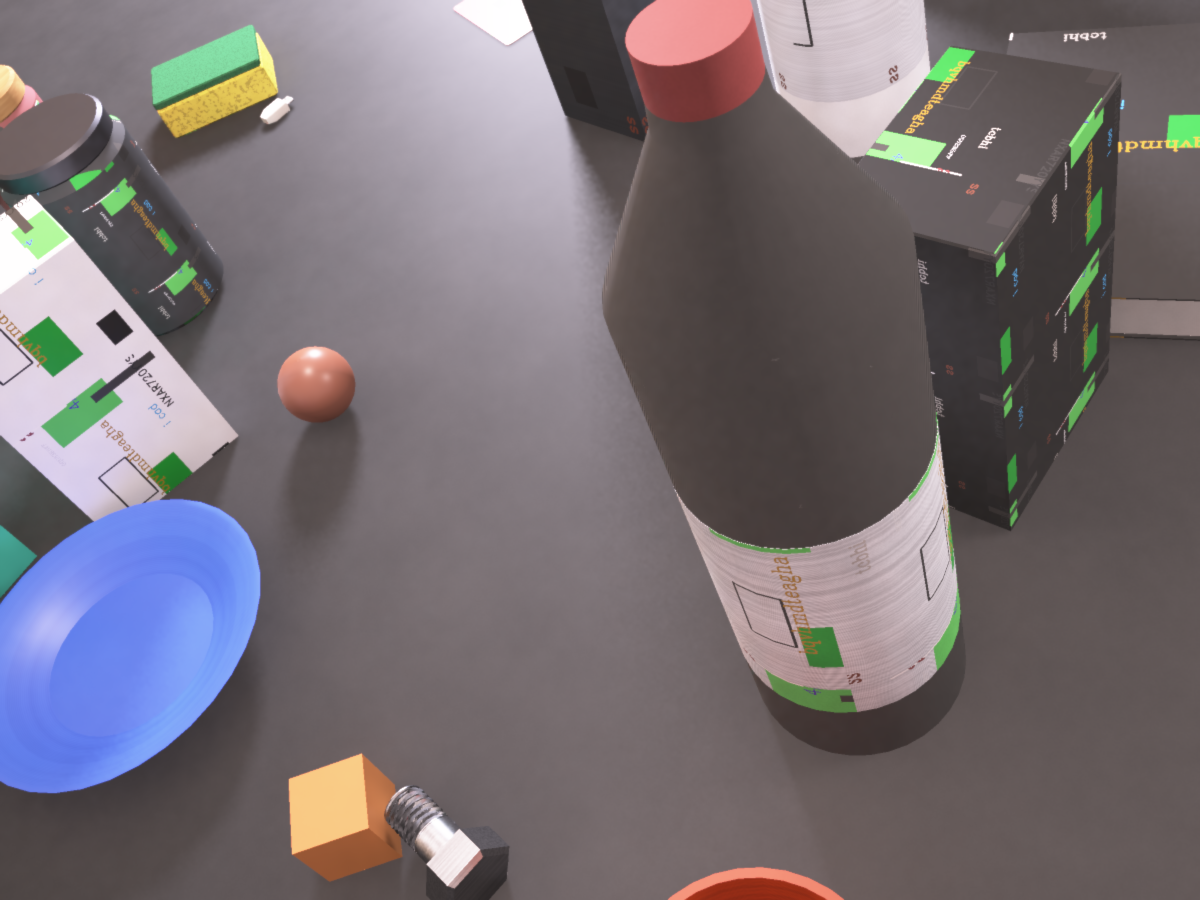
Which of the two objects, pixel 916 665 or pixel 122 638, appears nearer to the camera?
pixel 916 665

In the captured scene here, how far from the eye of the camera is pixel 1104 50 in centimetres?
65.5

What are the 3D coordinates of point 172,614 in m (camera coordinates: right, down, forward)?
(-0.223, 0.086, 0.635)

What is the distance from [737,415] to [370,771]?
27.8cm

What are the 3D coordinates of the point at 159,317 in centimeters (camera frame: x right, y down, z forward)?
(-28.0, -8.4, 77.2)

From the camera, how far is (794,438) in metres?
0.33

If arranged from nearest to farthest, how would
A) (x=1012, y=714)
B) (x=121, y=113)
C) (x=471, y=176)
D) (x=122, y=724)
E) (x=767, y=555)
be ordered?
(x=767, y=555) < (x=1012, y=714) < (x=122, y=724) < (x=471, y=176) < (x=121, y=113)

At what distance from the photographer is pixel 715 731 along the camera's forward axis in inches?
20.13

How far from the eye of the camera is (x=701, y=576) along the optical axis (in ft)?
1.84

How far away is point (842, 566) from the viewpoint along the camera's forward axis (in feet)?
1.24

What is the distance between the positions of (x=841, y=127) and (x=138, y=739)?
0.49m

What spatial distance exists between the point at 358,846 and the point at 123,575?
0.798 feet

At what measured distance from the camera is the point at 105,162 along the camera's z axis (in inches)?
27.72

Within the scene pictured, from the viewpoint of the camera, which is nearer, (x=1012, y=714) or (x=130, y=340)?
(x=1012, y=714)

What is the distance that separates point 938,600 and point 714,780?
5.15 inches

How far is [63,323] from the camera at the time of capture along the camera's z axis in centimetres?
60.8

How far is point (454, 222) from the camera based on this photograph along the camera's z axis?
0.77 meters

